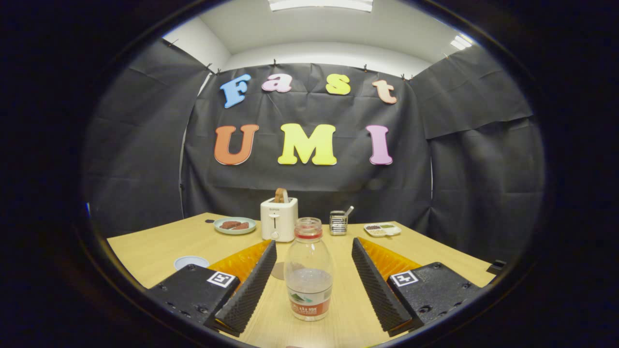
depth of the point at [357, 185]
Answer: Estimated at 90.4 cm.
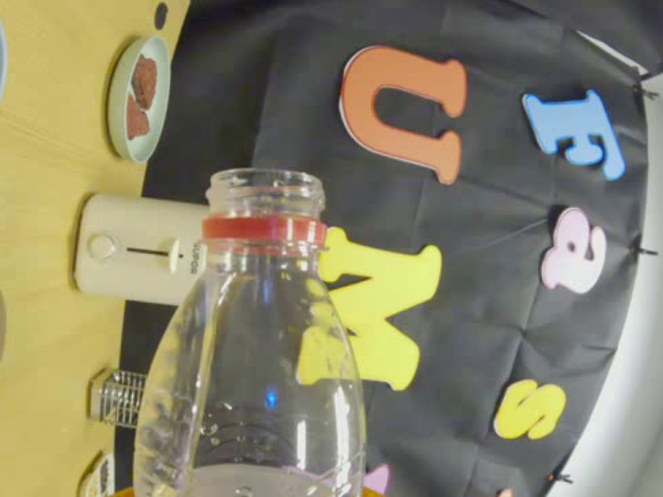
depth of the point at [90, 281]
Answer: Estimated at 42.3 cm.
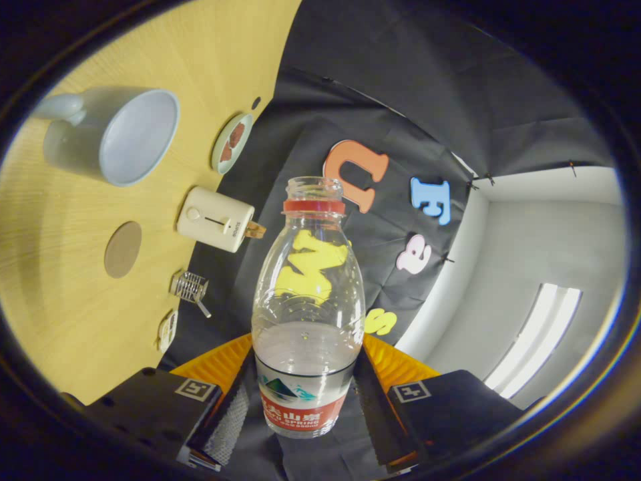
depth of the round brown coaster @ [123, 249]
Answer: Estimated at 21.9 cm.
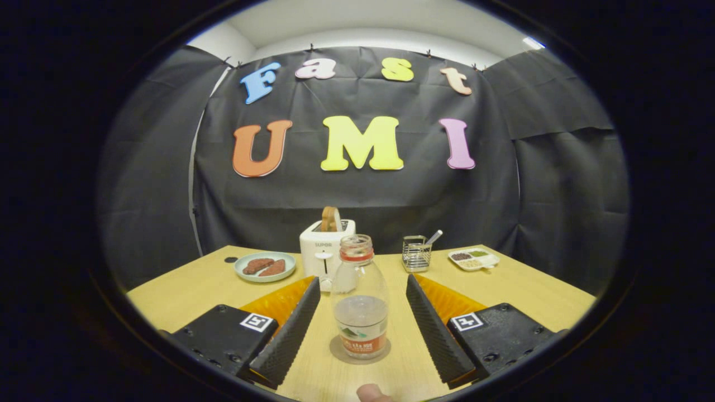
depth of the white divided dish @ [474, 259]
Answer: Estimated at 49.1 cm.
